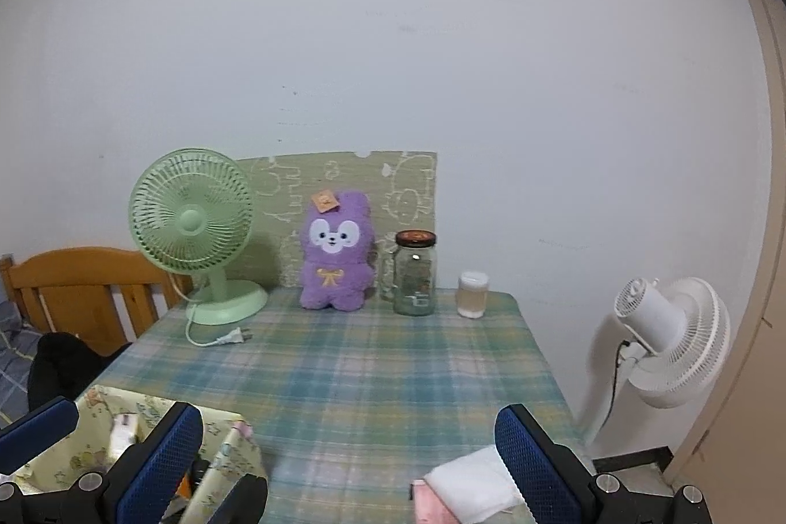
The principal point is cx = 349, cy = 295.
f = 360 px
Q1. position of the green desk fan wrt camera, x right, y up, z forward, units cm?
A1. (-23.7, 14.4, 49.4)

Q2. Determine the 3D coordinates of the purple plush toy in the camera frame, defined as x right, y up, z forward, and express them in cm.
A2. (-2.0, 12.0, 62.3)

